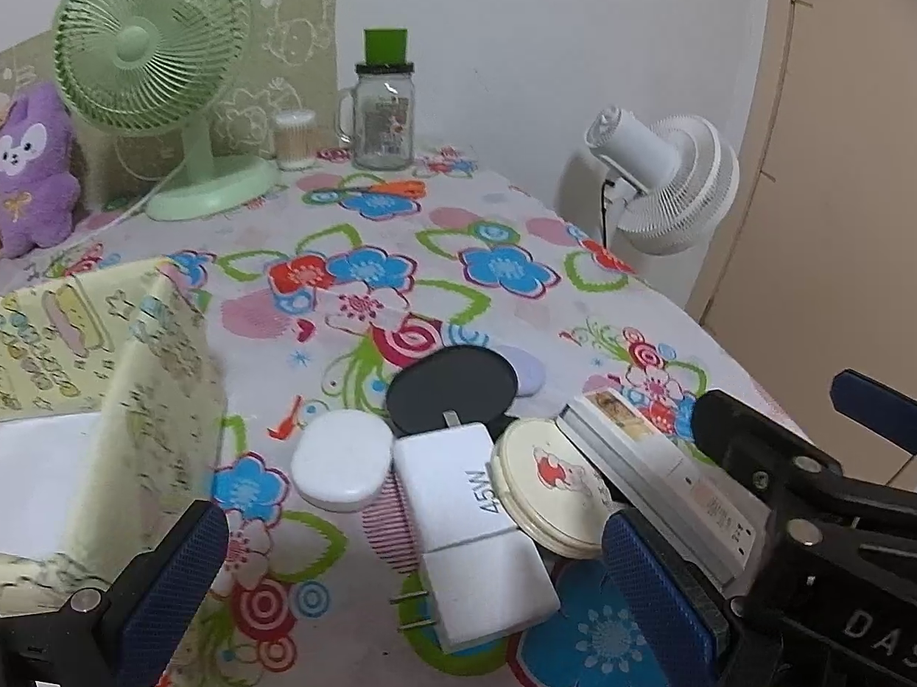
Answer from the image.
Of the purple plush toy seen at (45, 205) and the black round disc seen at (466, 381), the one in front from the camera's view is the black round disc.
